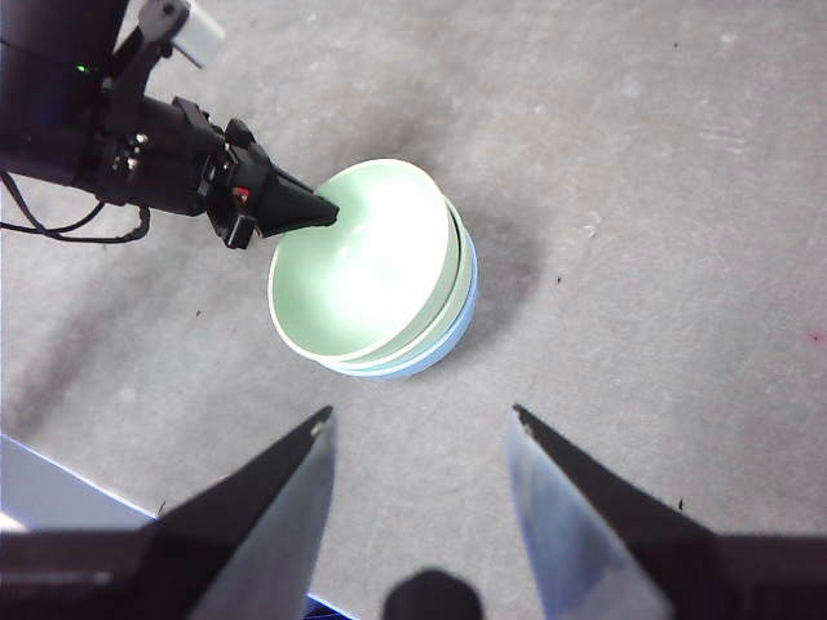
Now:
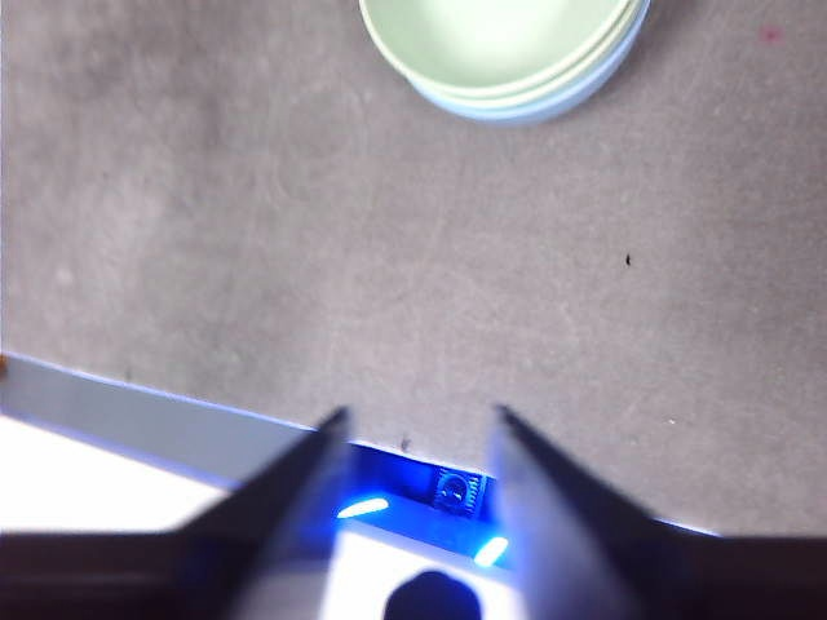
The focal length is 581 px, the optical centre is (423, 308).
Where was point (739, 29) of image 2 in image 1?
[791, 326]
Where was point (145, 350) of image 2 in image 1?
[184, 486]
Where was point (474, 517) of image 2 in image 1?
on the gripper
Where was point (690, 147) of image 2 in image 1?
[744, 416]
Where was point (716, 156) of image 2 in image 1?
[767, 430]
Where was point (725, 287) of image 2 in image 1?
hidden
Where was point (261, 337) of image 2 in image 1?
hidden
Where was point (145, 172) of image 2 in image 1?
[237, 319]
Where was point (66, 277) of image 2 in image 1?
[129, 396]
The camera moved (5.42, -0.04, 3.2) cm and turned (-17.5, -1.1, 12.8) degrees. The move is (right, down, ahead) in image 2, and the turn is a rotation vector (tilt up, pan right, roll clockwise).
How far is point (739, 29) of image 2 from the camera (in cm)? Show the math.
Same point in image 1: (791, 326)
Lens distortion: small
With the camera's turn undone = (791, 326) rotated by (17.5, 1.1, -12.8) degrees = (804, 53)
Parallax in x = 804 - 739 = 65 px
Pixels from centre = 804 - 423 = 381 px
Depth = (focal length * move right - pixels from centre * move ahead) / parallax = (581 * 5.42 - 381 * 3.2) / 65 = (3149.02 - 1219.2) / 65 = 1929.82 / 65 = 29.7 cm
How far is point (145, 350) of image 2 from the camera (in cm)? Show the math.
Same point in image 1: (184, 486)
Lens distortion: small
With the camera's turn undone = (184, 486) rotated by (17.5, 1.1, -12.8) degrees = (233, 348)
Parallax in x = 233 - 145 = 88 px
Pixels from centre = 233 - 423 = -190 px
Depth = (focal length * move right - pixels from centre * move ahead) / parallax = (581 * 5.42 - (-190) * 3.2) / 88 = (3149.02 - (-608)) / 88 = 3757.02 / 88 = 42.7 cm
